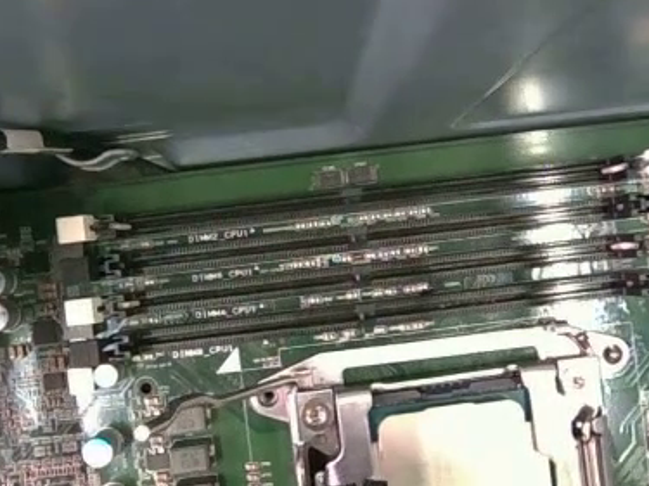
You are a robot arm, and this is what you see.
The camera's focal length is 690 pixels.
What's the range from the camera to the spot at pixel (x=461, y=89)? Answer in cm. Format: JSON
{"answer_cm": 13.8}
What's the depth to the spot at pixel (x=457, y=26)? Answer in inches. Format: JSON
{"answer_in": 3.9}
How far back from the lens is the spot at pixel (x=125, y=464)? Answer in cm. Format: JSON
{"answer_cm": 18.2}
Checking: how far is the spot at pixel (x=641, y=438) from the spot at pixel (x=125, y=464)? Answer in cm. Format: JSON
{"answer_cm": 14.0}
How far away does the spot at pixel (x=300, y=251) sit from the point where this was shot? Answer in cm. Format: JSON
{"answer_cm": 18.4}
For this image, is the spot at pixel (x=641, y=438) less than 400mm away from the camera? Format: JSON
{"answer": true}
